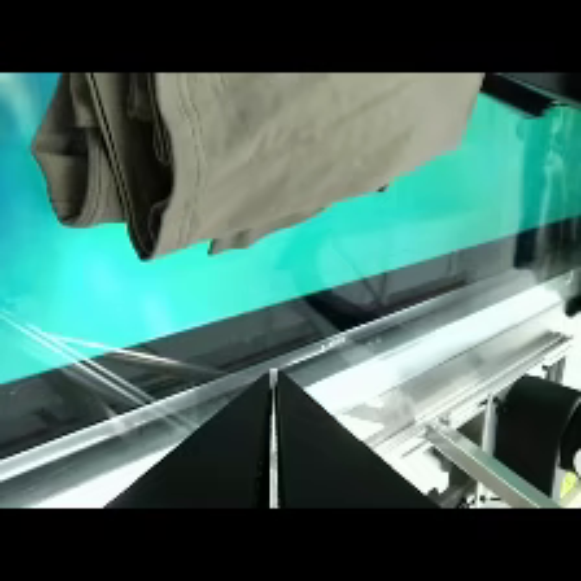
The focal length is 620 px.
less depth (the spot at pixel (x=294, y=315) vs the spot at pixel (x=569, y=221))	the spot at pixel (x=294, y=315)
less depth (the spot at pixel (x=40, y=247) vs the spot at pixel (x=465, y=268))	the spot at pixel (x=40, y=247)
less depth (the spot at pixel (x=504, y=413) vs the spot at pixel (x=206, y=338))	the spot at pixel (x=206, y=338)
